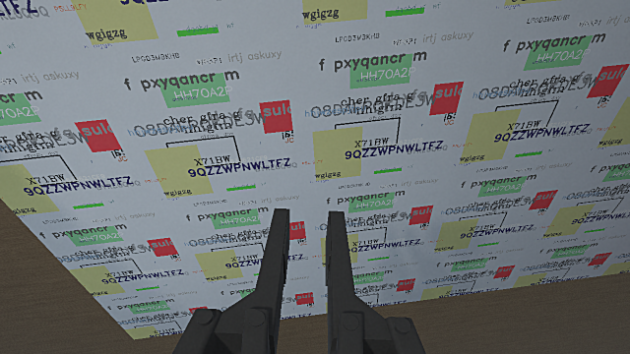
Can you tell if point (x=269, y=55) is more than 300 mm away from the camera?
yes
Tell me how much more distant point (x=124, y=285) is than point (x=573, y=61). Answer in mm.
207 mm
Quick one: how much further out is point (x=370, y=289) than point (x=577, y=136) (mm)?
232 mm
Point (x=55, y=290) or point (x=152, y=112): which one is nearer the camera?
point (x=152, y=112)
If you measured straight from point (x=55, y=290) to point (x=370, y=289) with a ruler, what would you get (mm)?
1956 mm
